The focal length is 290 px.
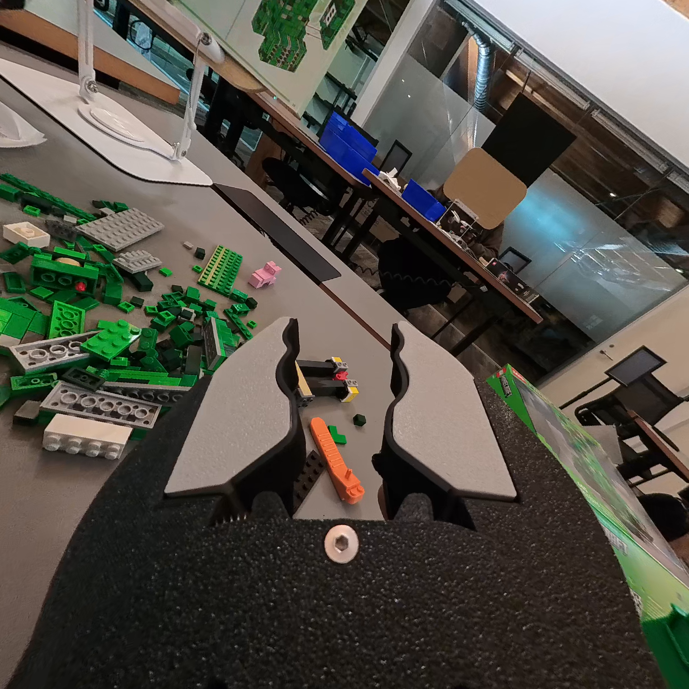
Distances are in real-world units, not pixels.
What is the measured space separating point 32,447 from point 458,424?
19.3cm

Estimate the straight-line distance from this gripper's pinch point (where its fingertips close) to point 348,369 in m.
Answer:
0.208

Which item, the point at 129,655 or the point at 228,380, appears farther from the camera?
the point at 228,380

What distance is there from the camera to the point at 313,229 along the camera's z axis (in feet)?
9.837

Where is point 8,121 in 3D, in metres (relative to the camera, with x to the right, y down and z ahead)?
(-0.318, -0.211, 0.274)

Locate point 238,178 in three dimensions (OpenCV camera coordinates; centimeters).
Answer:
(-21.8, -34.1, 59.3)

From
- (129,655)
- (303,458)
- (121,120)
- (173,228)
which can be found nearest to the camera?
(129,655)

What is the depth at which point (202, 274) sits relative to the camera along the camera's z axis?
0.299 m

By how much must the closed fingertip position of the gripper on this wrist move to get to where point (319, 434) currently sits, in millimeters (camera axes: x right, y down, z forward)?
(-21, 85, 99)

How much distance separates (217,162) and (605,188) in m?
3.888

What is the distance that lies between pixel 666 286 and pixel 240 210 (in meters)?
4.245

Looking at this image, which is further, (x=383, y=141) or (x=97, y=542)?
(x=383, y=141)

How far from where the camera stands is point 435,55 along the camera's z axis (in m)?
3.104

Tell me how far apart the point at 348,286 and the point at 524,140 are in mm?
1266

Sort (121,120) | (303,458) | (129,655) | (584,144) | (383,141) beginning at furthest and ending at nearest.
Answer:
1. (383,141)
2. (584,144)
3. (121,120)
4. (303,458)
5. (129,655)

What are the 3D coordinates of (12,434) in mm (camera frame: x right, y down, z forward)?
(-159, 43, 138)

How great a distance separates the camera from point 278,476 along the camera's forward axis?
70 mm

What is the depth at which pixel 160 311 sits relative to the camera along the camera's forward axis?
0.782ft

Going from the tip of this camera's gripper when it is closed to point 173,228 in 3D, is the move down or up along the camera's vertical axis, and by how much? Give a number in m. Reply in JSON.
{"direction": "up", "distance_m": 0.125}

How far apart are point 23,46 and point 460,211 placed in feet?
5.104

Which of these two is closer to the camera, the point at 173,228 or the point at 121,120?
the point at 173,228

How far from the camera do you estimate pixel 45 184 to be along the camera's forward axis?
26.2 centimetres

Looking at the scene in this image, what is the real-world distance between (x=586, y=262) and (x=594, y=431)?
1.983 meters

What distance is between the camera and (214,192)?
1.548 feet

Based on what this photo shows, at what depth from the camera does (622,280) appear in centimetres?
305.7

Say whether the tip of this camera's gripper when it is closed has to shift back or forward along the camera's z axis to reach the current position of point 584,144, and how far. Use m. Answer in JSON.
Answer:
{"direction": "forward", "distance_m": 2.743}

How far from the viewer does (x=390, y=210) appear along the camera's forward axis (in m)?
1.603
